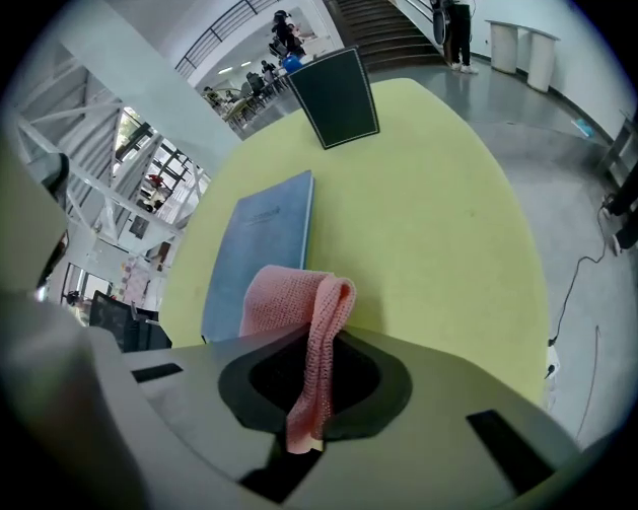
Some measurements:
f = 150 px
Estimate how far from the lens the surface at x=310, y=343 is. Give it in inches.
3.4 inches
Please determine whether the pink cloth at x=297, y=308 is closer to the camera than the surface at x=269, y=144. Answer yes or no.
yes
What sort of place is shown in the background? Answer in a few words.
An indoor open-plan workspace with stairs
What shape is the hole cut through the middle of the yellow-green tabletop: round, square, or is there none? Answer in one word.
None
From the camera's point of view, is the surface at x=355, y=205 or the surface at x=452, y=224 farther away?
the surface at x=355, y=205
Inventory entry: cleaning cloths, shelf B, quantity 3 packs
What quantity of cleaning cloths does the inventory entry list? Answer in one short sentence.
The entry lists 3 packs of cleaning cloths.
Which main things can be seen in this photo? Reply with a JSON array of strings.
["pink cloth", "blue notebook", "dark rectangular board-like object", "yellow-green table", "gripper", "staircase", "office chair", "cable on the floor"]
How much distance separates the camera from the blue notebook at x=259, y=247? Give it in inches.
6.9 inches
